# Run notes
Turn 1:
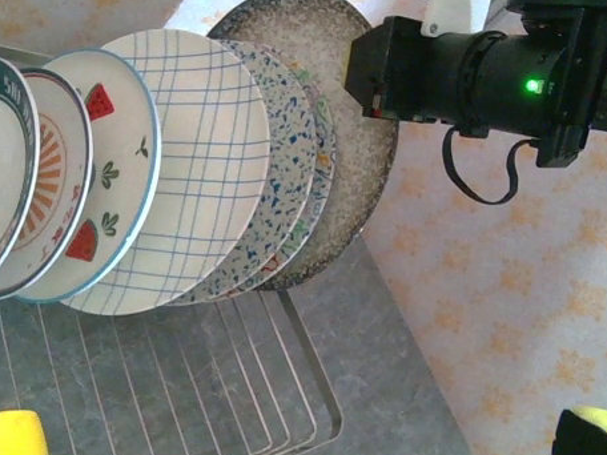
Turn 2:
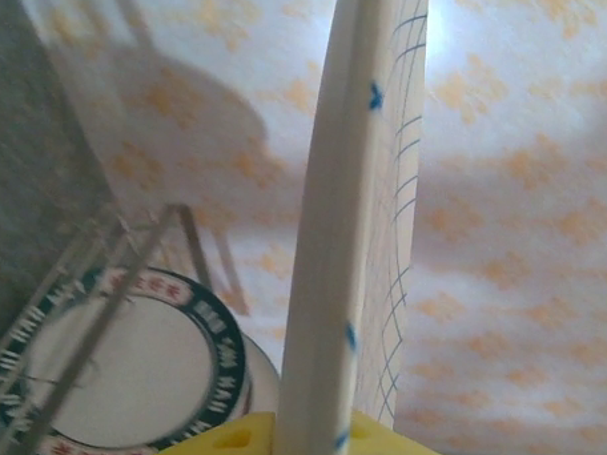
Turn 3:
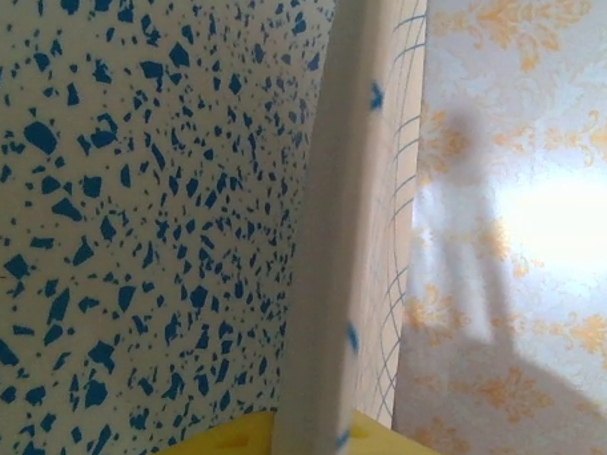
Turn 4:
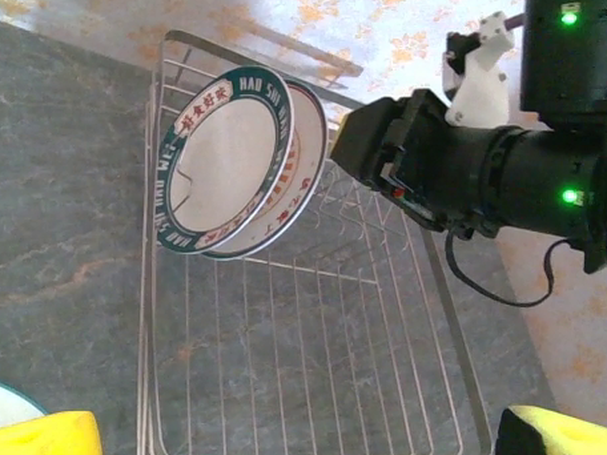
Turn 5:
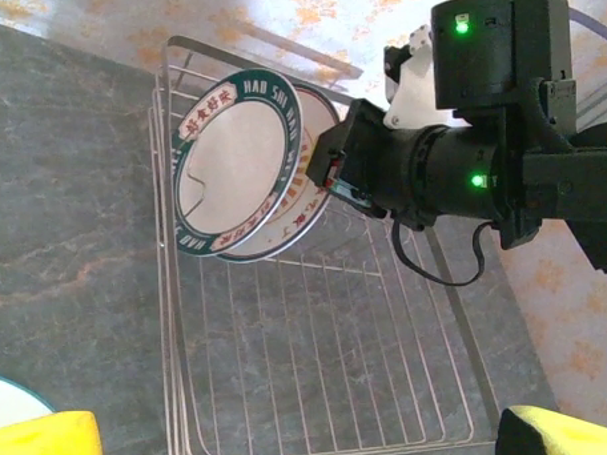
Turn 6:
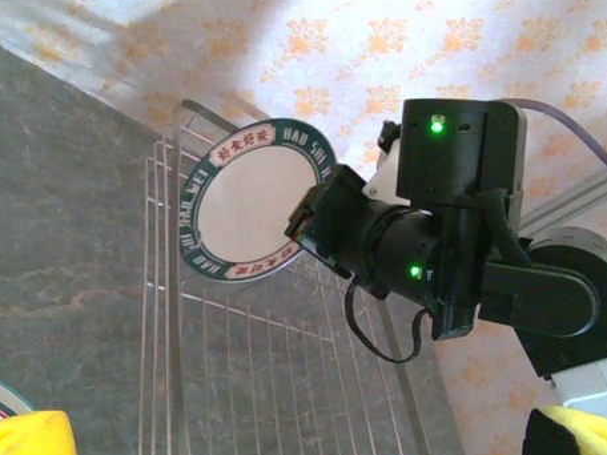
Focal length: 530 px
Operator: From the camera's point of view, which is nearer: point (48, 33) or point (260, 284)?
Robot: point (48, 33)
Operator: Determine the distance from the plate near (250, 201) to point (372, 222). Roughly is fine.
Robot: 7 in
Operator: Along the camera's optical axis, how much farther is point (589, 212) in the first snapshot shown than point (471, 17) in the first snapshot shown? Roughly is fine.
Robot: 13 in
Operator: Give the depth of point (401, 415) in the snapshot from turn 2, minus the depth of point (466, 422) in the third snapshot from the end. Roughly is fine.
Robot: 8 in
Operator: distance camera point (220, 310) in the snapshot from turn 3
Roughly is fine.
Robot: 6 in
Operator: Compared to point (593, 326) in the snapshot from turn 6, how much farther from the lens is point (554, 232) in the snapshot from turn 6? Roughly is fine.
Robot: 2 in
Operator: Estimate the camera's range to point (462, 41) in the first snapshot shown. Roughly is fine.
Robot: 13 in
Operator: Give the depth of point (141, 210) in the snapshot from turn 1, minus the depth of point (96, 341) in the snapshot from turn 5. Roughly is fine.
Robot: -2 in
